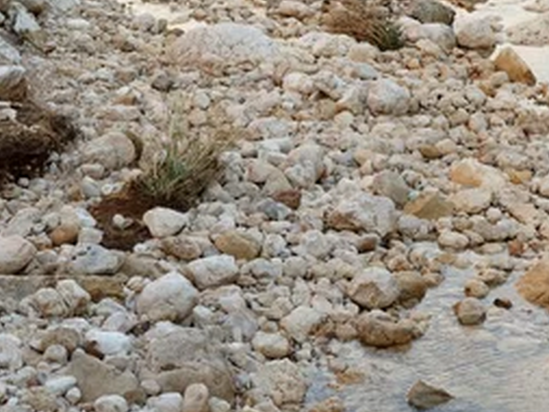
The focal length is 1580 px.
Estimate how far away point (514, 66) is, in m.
11.484
